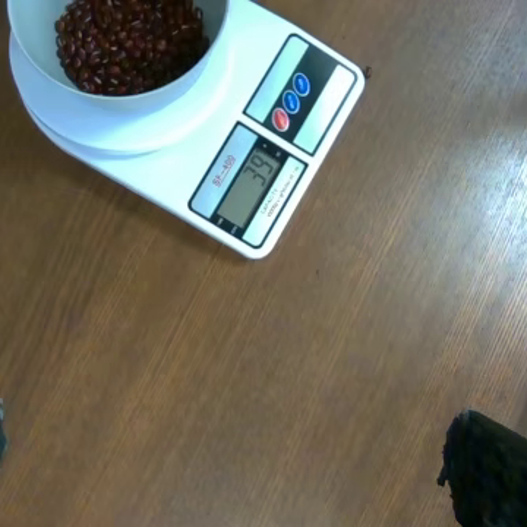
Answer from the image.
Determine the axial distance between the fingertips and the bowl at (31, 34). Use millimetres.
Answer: 226 millimetres
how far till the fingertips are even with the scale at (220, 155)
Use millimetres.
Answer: 241 millimetres
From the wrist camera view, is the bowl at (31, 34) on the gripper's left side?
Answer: yes
